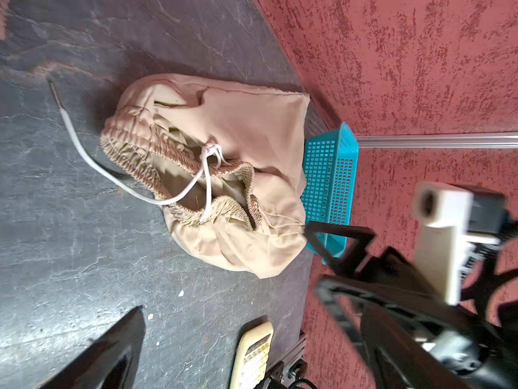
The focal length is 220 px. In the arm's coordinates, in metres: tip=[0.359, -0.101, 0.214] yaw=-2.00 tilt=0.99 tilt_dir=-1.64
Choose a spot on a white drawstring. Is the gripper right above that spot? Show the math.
White drawstring: at (211, 149)
Where the gripper would land: (75, 228)
Gap right in the image: about 0.130 m
Gap up in the image: about 0.071 m
Image right, in the arm's axes = (cos(yaw), sin(yaw)) = (cos(-2.00), sin(-2.00)) = (-0.416, -0.909)
Image up, in the arm's axes = (-sin(yaw), cos(yaw)) = (0.909, -0.416)
Move = gap right * image right + gap up * image up = 0.130 * (-0.416, -0.909) + 0.071 * (0.909, -0.416) = (0.010, -0.148) m
New position = tip + move = (0.359, -0.101) + (0.010, -0.148) = (0.369, -0.249) m
Distance to move = sqrt(0.010^2 + (-0.148)^2) = 0.148 m
Lined up (within 0.02 m)? 0.148 >= 0.02, so no
